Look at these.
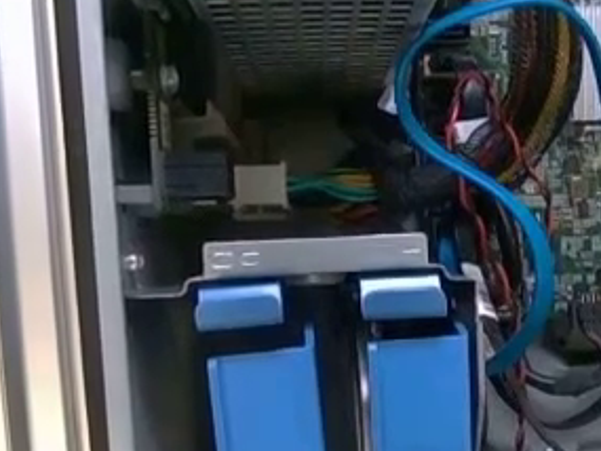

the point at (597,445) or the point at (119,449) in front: point at (119,449)
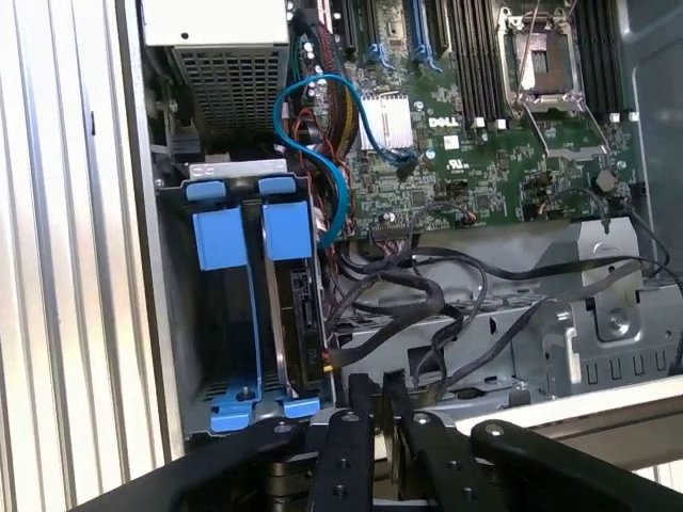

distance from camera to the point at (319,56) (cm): 27.5
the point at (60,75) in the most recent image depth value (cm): 32.0
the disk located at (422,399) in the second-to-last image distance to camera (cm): 16.3
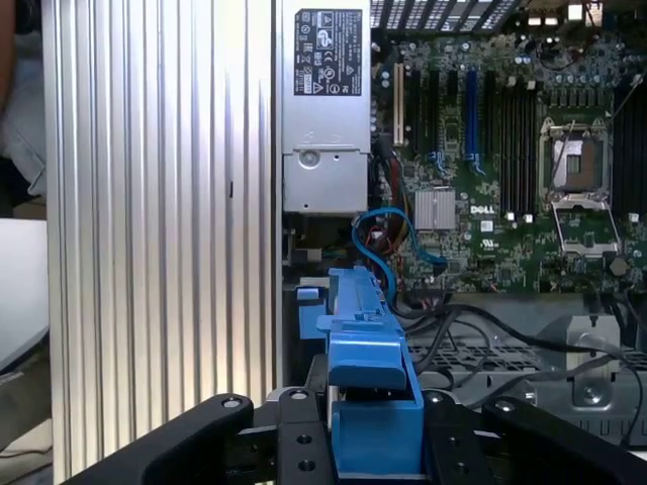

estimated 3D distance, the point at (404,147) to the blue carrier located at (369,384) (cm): 36.7
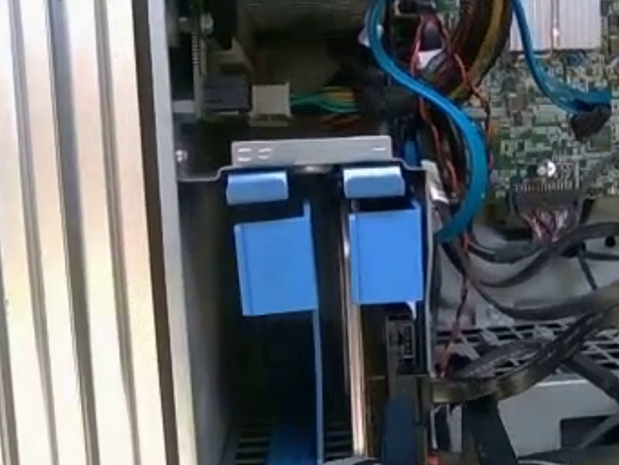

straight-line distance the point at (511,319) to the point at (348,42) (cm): 15.4
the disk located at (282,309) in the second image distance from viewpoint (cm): 20.0
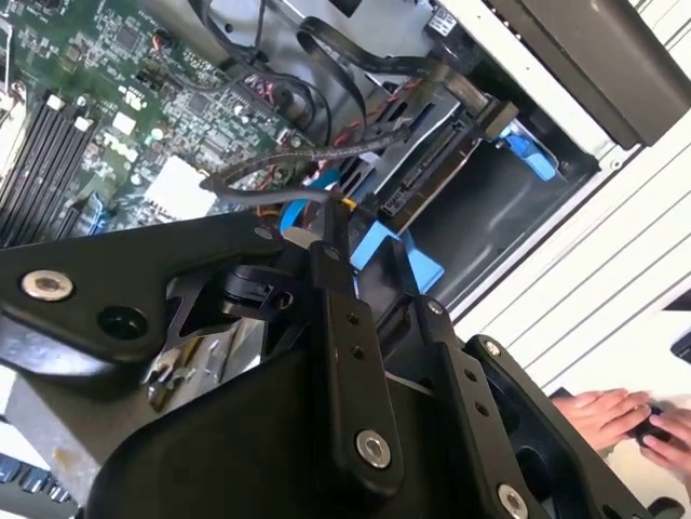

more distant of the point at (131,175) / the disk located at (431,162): point at (131,175)
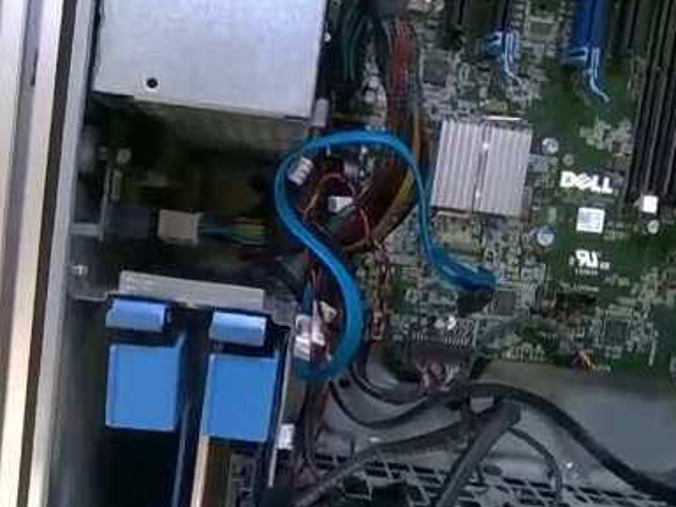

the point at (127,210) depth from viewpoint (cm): 22.2
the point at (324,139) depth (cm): 24.1
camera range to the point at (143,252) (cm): 24.0
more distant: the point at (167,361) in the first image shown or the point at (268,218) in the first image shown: point at (268,218) in the first image shown
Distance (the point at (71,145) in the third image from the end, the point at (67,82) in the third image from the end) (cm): 2.9
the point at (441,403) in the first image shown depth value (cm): 16.3
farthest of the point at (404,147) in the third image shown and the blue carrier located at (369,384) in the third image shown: point at (404,147) in the third image shown
